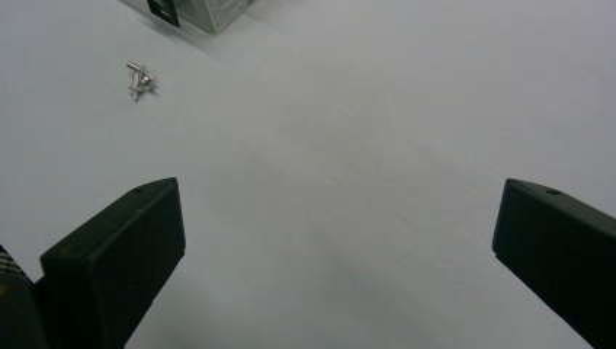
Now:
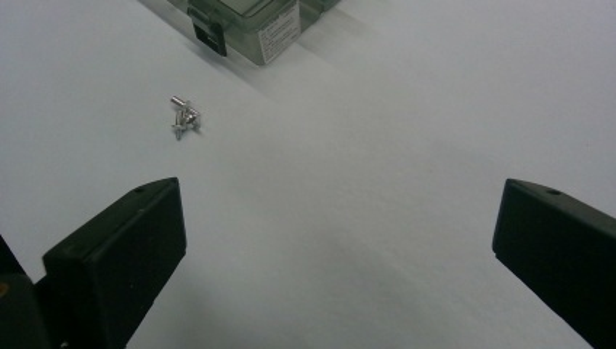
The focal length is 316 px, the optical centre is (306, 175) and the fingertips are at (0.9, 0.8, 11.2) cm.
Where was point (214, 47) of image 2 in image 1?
[167, 19]
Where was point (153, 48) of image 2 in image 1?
[109, 24]
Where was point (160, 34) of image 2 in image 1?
[115, 11]
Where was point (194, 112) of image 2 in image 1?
[150, 76]
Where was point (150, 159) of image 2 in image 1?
[108, 119]
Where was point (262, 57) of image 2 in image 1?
[211, 24]
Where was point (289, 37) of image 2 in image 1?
[237, 7]
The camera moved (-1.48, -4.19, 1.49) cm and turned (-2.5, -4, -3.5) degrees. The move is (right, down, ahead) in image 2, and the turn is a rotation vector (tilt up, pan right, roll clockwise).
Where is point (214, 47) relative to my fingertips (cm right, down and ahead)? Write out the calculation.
Match in image 1: (167, 19)
Lens distortion: small
With the camera's turn undone = (167, 19) rotated by (2.5, 4, 3.5) degrees = (200, -2)
Disparity in y = -2 - 47 = -49 px
Pixels from centre = -2 - 175 = -177 px
Depth = (focal length * move down - pixels from centre * move ahead) / disparity = (316 * (-4.19) - (-177) * 1.49) / (-49) = (-1324.04 - (-263.73)) / (-49) = -1060.31 / (-49) = 21.6 cm
Right of the camera = (x - centre x) * depth / focal length = (214 - 306) * 21.6 / 316 = -6.3 cm
Down from the camera = (y - centre y) * depth / focal length = (47 - 175) * 21.6 / 316 = -8.7 cm
From the fingertips = (right, down, depth) - fingertips = (-6.3, -8.7, 21.6) - (0.9, 0.8, 11.2) = (-7.2, -9.5, 10.4) cm
Is that point where the fingertips would close? no
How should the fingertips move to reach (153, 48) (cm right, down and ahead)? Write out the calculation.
Match in image 1: (109, 24)
Lens distortion: small
With the camera's turn undone = (109, 24) rotated by (2.5, 4, 3.5) degrees = (144, 2)
Disparity in y = 2 - 48 = -46 px
Pixels from centre = 2 - 175 = -173 px
Depth = (focal length * move down - pixels from centre * move ahead) / disparity = (316 * (-4.19) - (-173) * 1.49) / (-46) = (-1324.04 - (-257.77)) / (-46) = -1066.27 / (-46) = 23.2 cm
Right of the camera ~ -11.4 cm
Down from the camera ~ -9.4 cm
From the fingertips = (right, down, depth) - fingertips = (-11.4, -9.4, 23.2) - (0.9, 0.8, 11.2) = (-12.3, -10.2, 12.0) cm
Is that point where the fingertips would close? no
